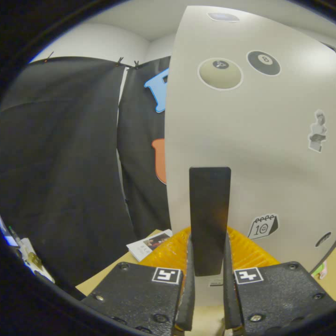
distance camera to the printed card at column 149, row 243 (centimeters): 63
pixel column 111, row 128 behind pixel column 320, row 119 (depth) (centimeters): 83
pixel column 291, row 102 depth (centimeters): 12
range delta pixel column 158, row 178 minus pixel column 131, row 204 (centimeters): -16
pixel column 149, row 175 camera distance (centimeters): 94
